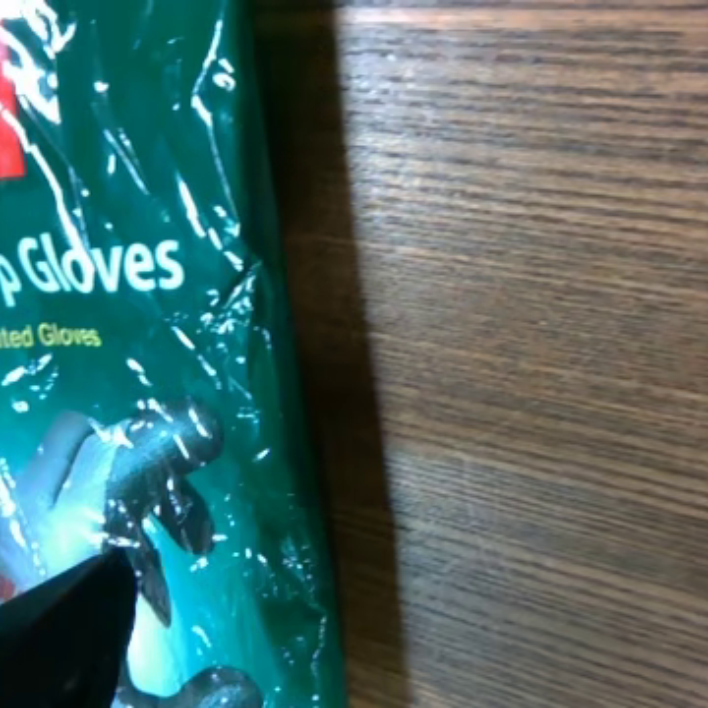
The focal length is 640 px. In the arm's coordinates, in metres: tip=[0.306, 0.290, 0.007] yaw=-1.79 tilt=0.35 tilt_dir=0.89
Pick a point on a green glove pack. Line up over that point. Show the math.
Green glove pack: pixel (61, 421)
Where the gripper would land: (480, 514)
Error right in the picture ≈ -0.079 m
Error up in the picture ≈ 0.013 m
Picture right, in the arm's axes = (cos(yaw), sin(yaw)) = (cos(-1.79), sin(-1.79)) = (-0.217, -0.976)
Picture up, in the arm's axes = (-sin(yaw), cos(yaw)) = (0.976, -0.217)
Move = error right × picture right + error up × picture up = -0.079 × (-0.217, -0.976) + 0.013 × (0.976, -0.217) = (0.030, 0.074) m
New position = tip + move = (0.306, 0.290) + (0.030, 0.074) = (0.336, 0.364) m
Distance to move = √(0.030² + 0.074²) = 0.080 m
Lined up already (within 0.02 m)? 0.080 ≥ 0.02, so no
